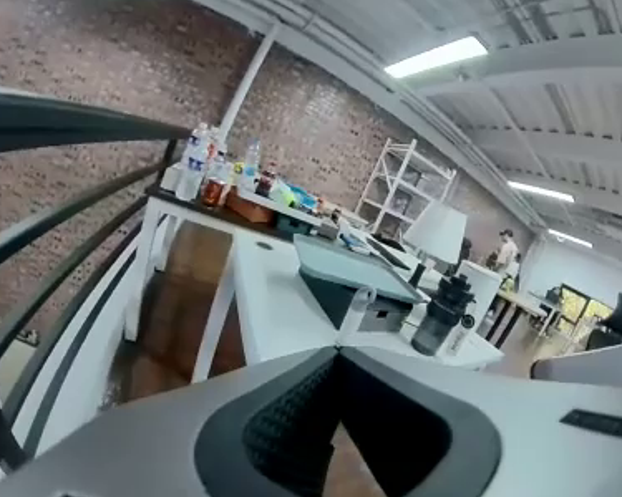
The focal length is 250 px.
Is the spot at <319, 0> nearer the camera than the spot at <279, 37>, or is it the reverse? The spot at <319, 0>, it seems.
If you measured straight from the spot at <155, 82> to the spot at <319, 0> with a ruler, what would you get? Around 7.0 feet, point to point.
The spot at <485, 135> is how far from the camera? The spot at <485, 135> sits about 11.5 feet away.
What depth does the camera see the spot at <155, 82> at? Looks like 7.4 feet.
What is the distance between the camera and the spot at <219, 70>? 8.1 feet or so.
